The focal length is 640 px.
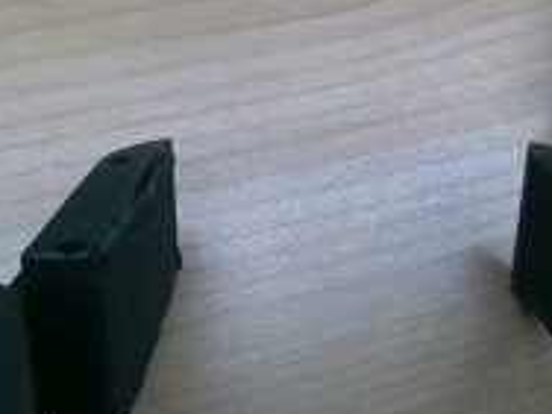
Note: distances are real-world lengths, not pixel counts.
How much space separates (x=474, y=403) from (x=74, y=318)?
0.210 feet

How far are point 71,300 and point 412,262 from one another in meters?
0.062

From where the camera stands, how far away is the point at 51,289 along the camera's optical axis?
6.7 centimetres

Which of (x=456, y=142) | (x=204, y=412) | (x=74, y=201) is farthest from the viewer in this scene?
(x=456, y=142)

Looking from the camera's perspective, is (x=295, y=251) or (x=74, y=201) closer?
(x=74, y=201)

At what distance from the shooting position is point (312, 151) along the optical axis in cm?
12.0

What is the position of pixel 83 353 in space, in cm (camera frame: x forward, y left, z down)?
(6.9, 2.0, 1.5)

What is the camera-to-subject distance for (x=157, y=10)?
0.441 ft

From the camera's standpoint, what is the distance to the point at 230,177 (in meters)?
0.118

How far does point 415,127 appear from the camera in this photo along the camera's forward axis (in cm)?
12.2

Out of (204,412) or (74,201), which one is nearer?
(74,201)

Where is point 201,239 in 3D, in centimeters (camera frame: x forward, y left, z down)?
(11.2, 1.3, 0.5)

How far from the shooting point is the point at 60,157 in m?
0.119

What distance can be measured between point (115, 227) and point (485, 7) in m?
0.101

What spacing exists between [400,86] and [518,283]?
0.145 ft

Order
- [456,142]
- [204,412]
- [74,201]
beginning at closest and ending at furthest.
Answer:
[74,201], [204,412], [456,142]

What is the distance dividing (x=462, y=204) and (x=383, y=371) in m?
0.034

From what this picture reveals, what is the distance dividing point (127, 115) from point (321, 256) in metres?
0.046

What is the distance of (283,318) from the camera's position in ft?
0.349

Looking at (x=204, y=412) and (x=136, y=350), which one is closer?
(x=136, y=350)

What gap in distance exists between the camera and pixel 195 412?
0.100 metres

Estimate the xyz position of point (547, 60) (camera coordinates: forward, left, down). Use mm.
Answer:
(129, -57, -31)

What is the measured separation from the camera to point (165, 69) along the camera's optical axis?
128mm
